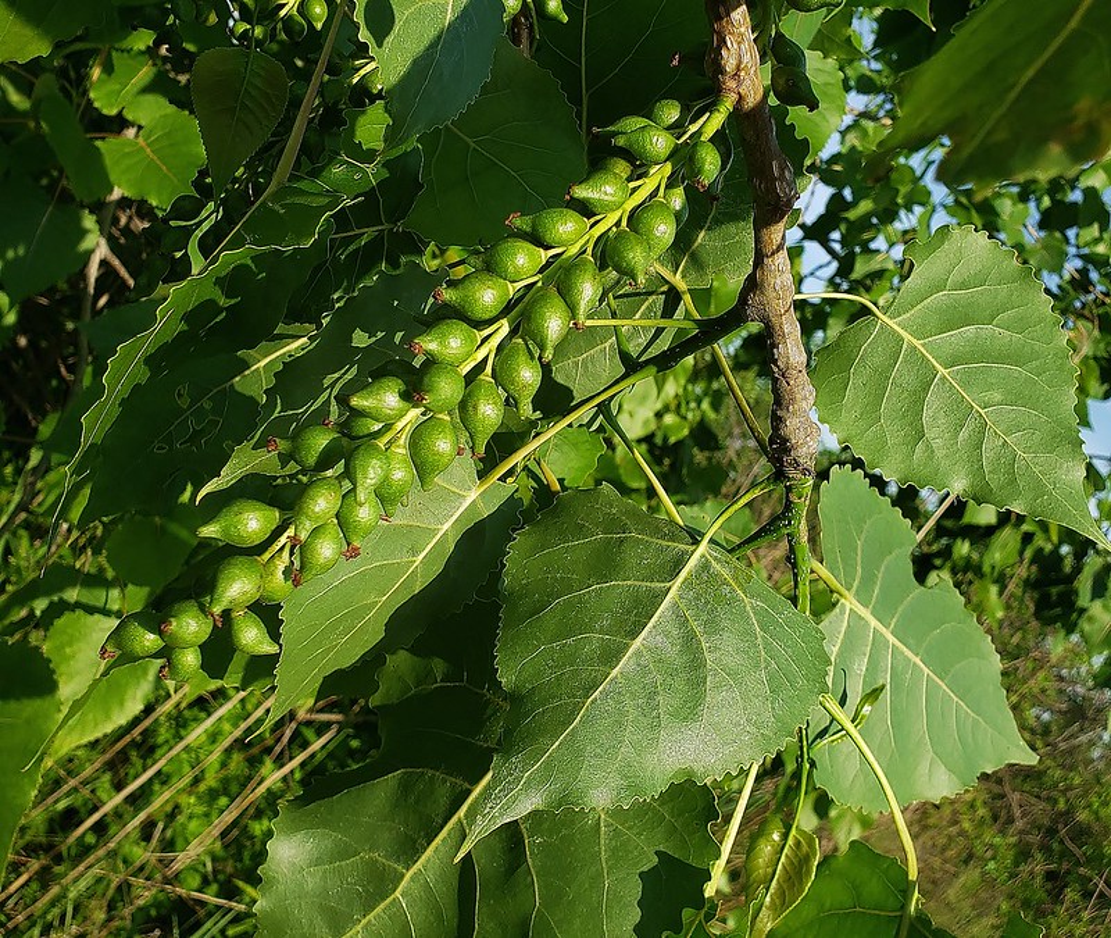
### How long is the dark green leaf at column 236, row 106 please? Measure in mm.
I'd say 34 millimeters.

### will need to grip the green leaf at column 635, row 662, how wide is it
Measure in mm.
69 millimeters or so.

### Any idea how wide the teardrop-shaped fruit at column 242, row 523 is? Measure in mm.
My estimate is 10 millimeters.

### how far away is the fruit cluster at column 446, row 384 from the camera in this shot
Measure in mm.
It's about 283 millimeters away.

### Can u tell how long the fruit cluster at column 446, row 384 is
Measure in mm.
That's around 157 millimeters.

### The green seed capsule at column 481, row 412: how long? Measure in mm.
Roughly 17 millimeters.

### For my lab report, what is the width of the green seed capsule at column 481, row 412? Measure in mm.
Somewhere near 9 millimeters.

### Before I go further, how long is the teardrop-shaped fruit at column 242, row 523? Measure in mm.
Somewhere around 17 millimeters.

